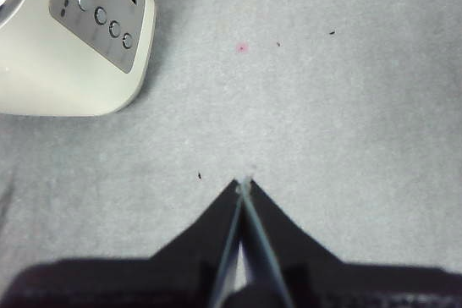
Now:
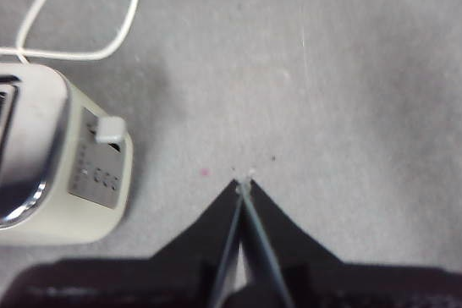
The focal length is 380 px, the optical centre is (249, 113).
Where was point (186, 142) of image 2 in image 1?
[221, 11]
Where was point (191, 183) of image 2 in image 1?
[225, 59]
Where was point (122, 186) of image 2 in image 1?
[138, 49]
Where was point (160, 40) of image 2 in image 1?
out of view
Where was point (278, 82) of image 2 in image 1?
out of view
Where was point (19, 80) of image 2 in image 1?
out of view
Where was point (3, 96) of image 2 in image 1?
out of view
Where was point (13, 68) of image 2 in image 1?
out of view
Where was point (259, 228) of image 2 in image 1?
on the gripper
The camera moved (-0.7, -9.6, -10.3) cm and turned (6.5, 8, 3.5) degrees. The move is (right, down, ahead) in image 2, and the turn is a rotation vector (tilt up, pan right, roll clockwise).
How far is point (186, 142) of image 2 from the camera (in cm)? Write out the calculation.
In image 1: (221, 11)
Lens distortion: small
With the camera's turn undone = (221, 11) rotated by (-6.5, -8, -3.5) degrees = (163, 58)
Shift in y = 58 - 142 = -84 px
Pixels from centre = 58 - 113 = -55 px
Depth = (focal length * move down - pixels from centre * move ahead) / shift = (380 * (-9.6) - (-55) * (-10.3)) / (-84) = (-3648 - 566.5) / (-84) = -4214.5 / (-84) = 50.2 cm
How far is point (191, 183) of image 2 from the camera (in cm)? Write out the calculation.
In image 1: (225, 59)
Lens distortion: small
With the camera's turn undone = (225, 59) rotated by (-6.5, -8, -3.5) degrees = (169, 105)
Shift in y = 105 - 183 = -78 px
Pixels from centre = 105 - 113 = -8 px
Depth = (focal length * move down - pixels from centre * move ahead) / shift = (380 * (-9.6) - (-8) * (-10.3)) / (-78) = (-3648 - 82.4) / (-78) = -3730.4 / (-78) = 47.8 cm
